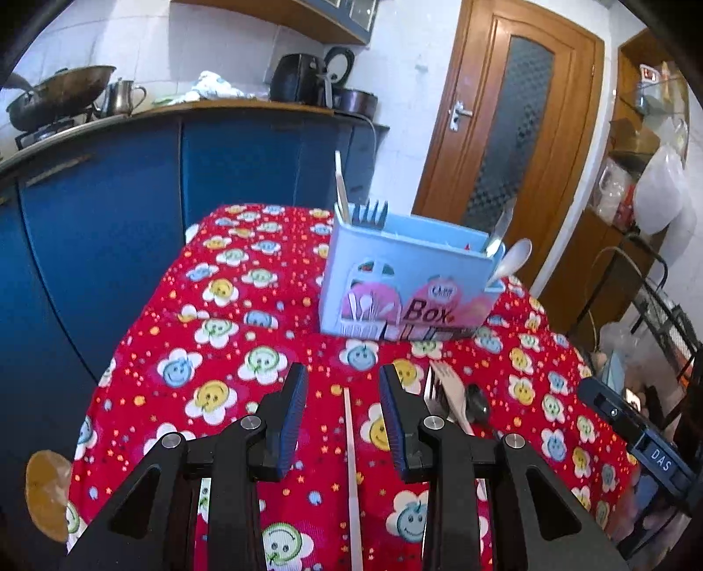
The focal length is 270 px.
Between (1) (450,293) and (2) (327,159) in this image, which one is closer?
(1) (450,293)

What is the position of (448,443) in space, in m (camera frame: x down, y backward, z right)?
(0.041, -0.067, 0.030)

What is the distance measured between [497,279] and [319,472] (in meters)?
0.263

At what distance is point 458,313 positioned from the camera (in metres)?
0.260

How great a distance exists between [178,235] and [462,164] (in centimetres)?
136.9

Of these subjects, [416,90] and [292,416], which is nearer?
[292,416]

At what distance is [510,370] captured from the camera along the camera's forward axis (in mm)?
251

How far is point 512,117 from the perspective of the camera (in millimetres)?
971

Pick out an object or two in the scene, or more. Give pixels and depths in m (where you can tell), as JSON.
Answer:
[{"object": "single chopstick", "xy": [351, 460], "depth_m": 0.163}, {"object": "kitchen counter", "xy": [175, 110], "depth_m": 0.366}, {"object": "wok", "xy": [57, 94]}, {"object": "door", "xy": [519, 123], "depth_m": 0.968}]

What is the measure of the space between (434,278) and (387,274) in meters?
0.043

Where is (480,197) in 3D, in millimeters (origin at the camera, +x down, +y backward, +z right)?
(-570, -1293, 743)

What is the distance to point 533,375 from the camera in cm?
24.9

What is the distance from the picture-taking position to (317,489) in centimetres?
14.3

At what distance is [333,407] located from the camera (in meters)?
0.195

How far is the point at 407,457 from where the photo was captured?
67mm

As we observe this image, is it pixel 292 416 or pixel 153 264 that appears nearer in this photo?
pixel 292 416

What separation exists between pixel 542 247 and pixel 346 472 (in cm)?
161.3

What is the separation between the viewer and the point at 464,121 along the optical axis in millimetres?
1099
